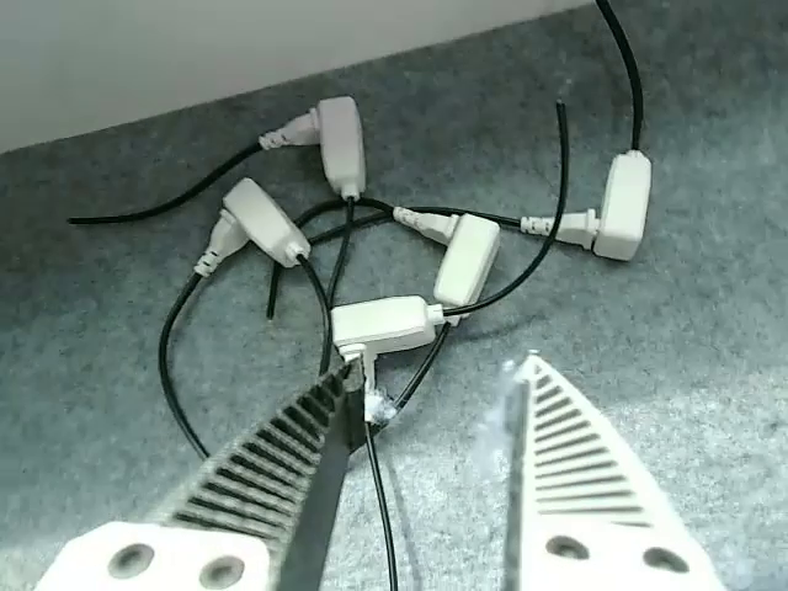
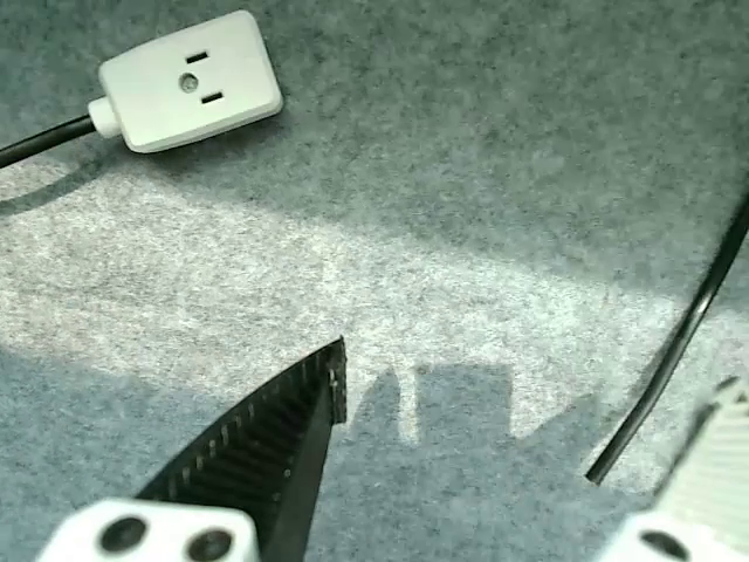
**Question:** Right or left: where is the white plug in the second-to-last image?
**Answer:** Left.

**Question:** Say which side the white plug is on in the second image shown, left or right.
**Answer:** Left.

